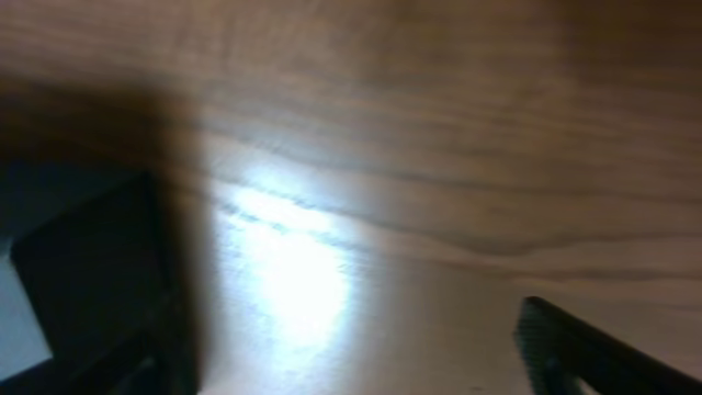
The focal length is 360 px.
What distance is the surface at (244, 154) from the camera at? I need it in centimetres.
18.9 centimetres
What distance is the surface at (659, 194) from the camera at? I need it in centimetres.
17.3 centimetres
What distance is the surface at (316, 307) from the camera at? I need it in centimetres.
22.3 centimetres
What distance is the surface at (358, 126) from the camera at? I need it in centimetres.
17.6 centimetres
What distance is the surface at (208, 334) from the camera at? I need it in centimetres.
24.3 centimetres
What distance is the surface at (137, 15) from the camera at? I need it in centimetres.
16.7 centimetres
